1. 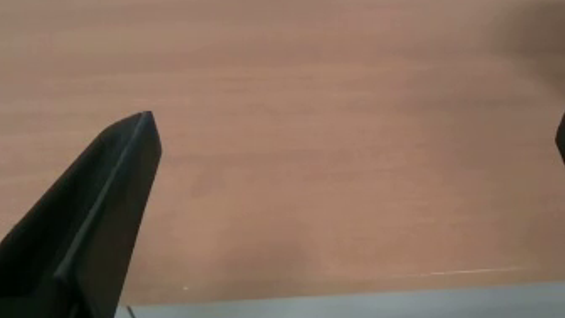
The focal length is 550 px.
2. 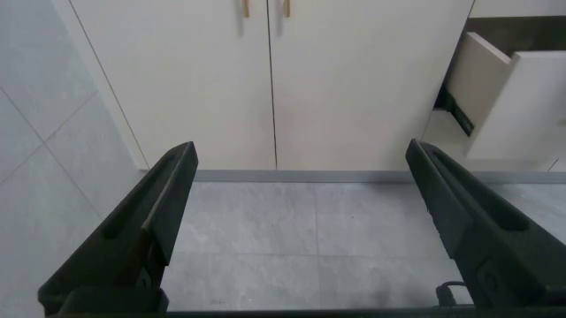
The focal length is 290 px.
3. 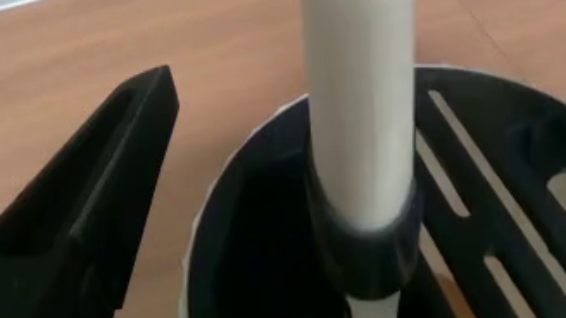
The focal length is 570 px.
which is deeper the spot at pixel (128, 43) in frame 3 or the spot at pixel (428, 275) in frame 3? The spot at pixel (128, 43) in frame 3 is more distant.
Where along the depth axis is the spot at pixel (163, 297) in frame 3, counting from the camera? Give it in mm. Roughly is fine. Roughly 369 millimetres from the viewpoint.
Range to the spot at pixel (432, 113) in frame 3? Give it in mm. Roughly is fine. The depth is 195 millimetres.
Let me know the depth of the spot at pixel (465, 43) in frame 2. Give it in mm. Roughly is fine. About 640 millimetres from the camera.
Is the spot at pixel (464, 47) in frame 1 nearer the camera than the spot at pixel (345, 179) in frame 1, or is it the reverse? That's the spot at pixel (345, 179) in frame 1.
